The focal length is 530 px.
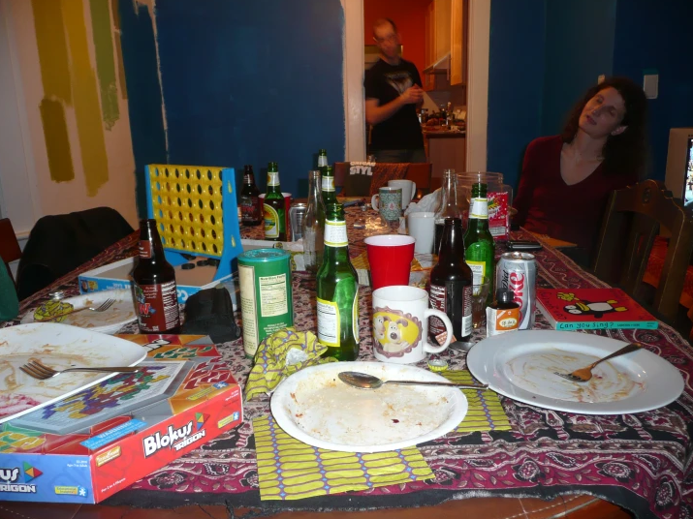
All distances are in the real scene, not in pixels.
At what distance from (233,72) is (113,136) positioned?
1.15m

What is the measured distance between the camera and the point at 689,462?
69 centimetres

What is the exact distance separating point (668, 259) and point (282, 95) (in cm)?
332

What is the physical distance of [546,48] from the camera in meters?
3.97

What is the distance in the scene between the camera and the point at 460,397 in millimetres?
711

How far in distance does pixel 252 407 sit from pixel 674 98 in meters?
3.36

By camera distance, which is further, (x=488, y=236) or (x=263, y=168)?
(x=263, y=168)

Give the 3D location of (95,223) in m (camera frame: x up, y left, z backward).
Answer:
(0.14, 0.98, -2.08)

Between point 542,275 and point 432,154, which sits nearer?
point 542,275

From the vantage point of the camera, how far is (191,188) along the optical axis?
1.31 meters

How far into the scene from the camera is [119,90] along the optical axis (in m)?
3.47

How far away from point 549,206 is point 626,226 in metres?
0.75

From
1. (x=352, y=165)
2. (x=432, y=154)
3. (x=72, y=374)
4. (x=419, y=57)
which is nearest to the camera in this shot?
(x=72, y=374)

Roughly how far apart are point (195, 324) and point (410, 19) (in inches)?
311

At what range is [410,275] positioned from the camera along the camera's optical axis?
4.25 ft

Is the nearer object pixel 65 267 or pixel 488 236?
pixel 488 236

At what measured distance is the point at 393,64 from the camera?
408 cm

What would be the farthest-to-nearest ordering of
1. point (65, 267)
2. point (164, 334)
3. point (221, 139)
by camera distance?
point (221, 139)
point (65, 267)
point (164, 334)

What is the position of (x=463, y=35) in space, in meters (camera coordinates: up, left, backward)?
(1.85, -0.97, -4.41)

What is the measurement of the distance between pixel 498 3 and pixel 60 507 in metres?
4.23

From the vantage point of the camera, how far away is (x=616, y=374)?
2.64 feet

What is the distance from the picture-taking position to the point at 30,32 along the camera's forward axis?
2.64m

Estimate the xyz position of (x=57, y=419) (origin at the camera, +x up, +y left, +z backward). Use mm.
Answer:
(-189, 340, -627)
